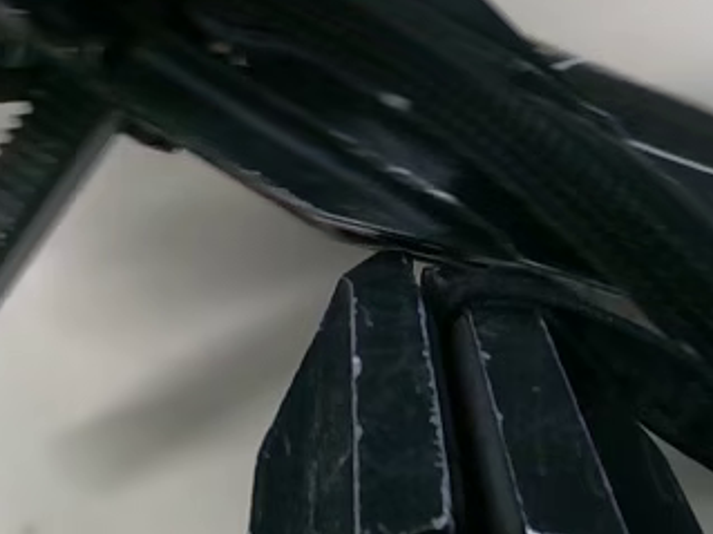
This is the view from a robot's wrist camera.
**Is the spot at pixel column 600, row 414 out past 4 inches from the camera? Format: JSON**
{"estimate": false}

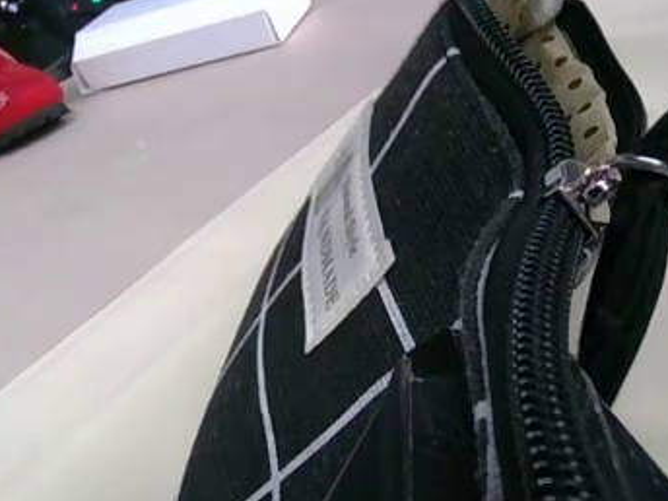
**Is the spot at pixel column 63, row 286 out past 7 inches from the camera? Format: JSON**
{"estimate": true}

